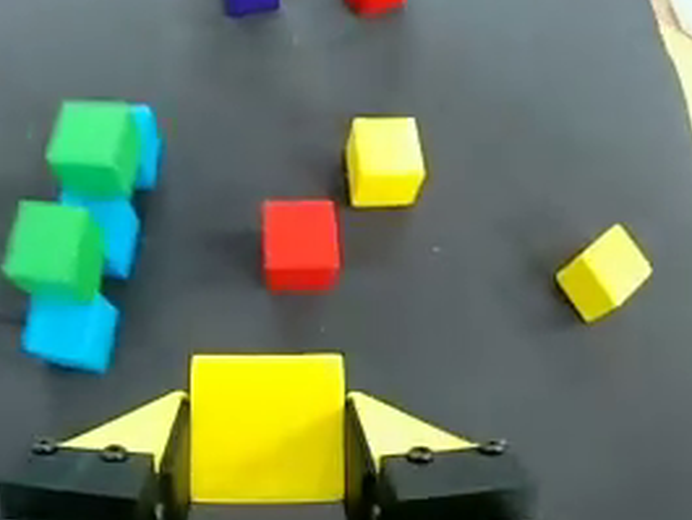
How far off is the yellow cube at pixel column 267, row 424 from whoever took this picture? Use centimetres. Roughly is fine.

I'd say 11 cm.

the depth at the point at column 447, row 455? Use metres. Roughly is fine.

Roughly 0.08 m.

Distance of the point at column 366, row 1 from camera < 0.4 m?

Yes.

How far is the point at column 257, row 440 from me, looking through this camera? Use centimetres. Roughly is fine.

About 11 cm from the camera.

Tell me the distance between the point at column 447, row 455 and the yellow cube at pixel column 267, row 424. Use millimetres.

Best guess: 40 mm.

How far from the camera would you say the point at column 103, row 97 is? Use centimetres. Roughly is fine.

It's about 28 cm away.

